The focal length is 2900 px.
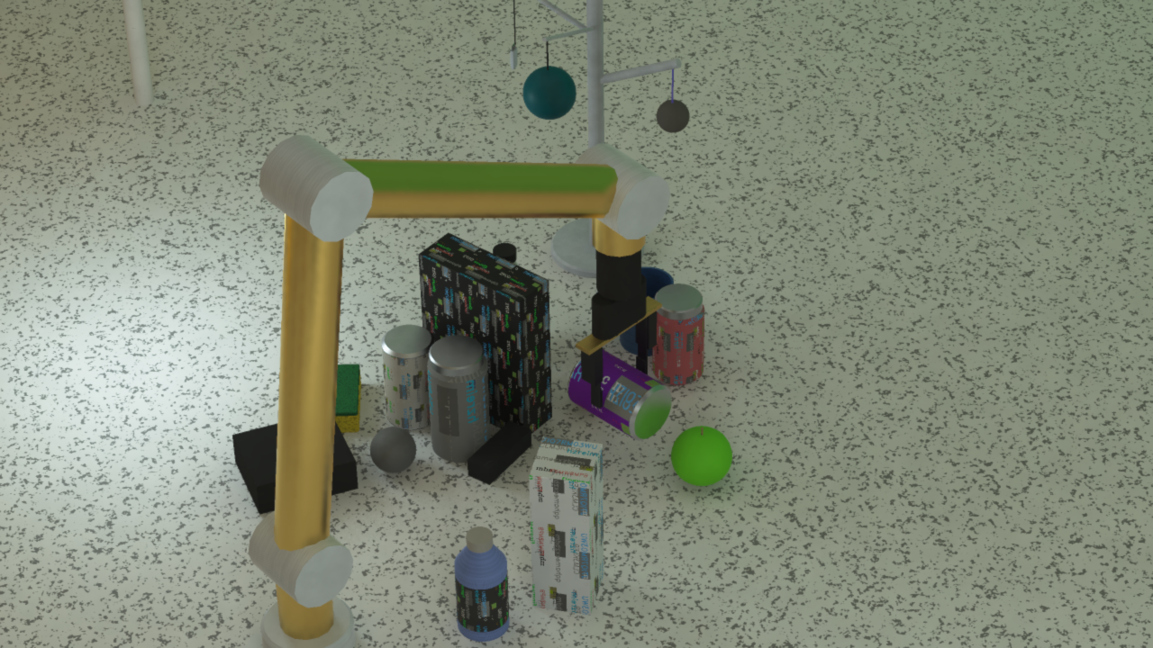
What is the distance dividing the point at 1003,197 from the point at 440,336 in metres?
0.872

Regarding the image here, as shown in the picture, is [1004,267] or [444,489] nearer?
[444,489]

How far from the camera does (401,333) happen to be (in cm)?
357.2

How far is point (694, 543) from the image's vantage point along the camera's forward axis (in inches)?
135.62

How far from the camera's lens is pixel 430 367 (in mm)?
3498

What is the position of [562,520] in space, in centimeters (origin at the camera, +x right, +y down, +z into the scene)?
(-1.6, 22.2, 326.7)

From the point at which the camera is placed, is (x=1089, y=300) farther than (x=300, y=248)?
Yes

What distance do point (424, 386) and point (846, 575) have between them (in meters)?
0.577

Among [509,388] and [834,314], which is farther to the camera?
[834,314]

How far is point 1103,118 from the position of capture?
162.91 inches

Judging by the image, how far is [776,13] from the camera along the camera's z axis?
437.0 cm

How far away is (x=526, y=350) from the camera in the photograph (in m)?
3.518

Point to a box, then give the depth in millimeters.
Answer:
[495, 320], 3510 millimeters

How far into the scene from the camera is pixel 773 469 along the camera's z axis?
354.8 cm

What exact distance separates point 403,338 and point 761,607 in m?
0.567

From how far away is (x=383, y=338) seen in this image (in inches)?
140.44

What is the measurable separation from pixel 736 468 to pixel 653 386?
7.08 inches

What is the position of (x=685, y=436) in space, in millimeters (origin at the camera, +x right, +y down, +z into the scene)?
(132, 137, 3499)
